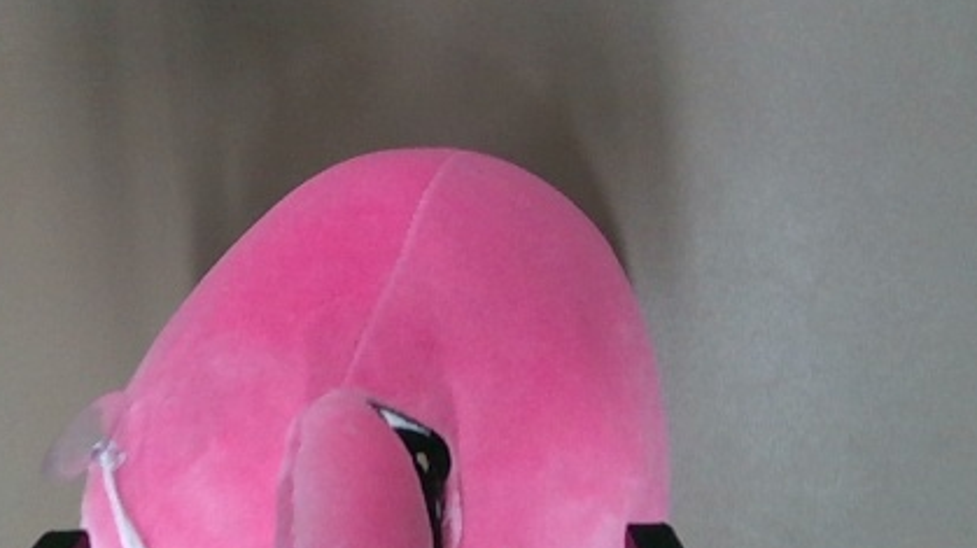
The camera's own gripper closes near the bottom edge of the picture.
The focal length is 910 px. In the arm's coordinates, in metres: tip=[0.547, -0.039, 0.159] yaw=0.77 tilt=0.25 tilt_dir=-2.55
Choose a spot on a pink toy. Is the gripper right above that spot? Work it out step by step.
Pink toy: pixel (381, 453)
Spot straight below the gripper: (364, 537)
Error right in the picture ≈ 0.000 m
Error up in the picture ≈ 0.011 m
Picture right, in the arm's axes = (cos(yaw), sin(yaw)) = (cos(0.77), sin(0.77)) = (0.718, 0.696)
Picture up, in the arm's axes = (-sin(yaw), cos(yaw)) = (-0.696, 0.718)
Move = error right × picture right + error up × picture up = 0.000 × (0.718, 0.696) + 0.011 × (-0.696, 0.718) = (-0.008, 0.008) m
Target = tip + move = (0.547, -0.039) + (-0.008, 0.008) = (0.539, -0.031) m
Distance to move = √((-0.008)² + 0.008²) = 0.011 m
Lined up (within 0.02 m)? 0.011 < 0.02, so yes
